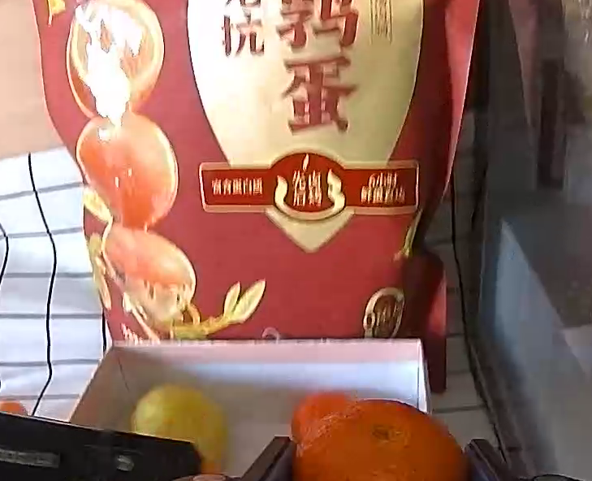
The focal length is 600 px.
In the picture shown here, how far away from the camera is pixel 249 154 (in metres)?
0.322

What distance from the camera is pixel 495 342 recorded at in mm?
367

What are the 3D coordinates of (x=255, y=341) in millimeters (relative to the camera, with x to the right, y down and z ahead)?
(-25, 59, 357)

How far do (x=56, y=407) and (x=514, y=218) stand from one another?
0.350m

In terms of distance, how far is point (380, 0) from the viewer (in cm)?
28.3

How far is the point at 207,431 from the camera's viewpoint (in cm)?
32.8

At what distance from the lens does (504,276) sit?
342mm

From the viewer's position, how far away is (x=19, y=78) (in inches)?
16.87

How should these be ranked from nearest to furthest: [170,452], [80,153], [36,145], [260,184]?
[170,452] → [260,184] → [80,153] → [36,145]

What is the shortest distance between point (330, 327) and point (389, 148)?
11.2 cm

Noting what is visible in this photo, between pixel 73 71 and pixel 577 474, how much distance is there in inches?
13.65

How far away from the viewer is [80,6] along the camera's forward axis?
0.326 metres

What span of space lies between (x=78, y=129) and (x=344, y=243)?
18.1 cm

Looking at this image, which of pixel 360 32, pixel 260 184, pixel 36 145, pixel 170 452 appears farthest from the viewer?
pixel 36 145

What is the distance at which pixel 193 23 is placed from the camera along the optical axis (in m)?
0.304

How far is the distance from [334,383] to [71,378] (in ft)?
0.744

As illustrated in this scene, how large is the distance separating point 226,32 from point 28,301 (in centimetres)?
28.7

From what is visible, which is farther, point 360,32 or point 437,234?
point 437,234

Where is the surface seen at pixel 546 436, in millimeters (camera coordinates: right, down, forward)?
(119, 93, 262)

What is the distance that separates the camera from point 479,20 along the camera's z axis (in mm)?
300

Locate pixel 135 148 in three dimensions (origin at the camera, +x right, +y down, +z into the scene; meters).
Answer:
(-0.093, -0.054, 0.341)

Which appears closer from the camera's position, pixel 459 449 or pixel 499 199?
pixel 459 449

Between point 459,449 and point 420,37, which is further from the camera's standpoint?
point 420,37
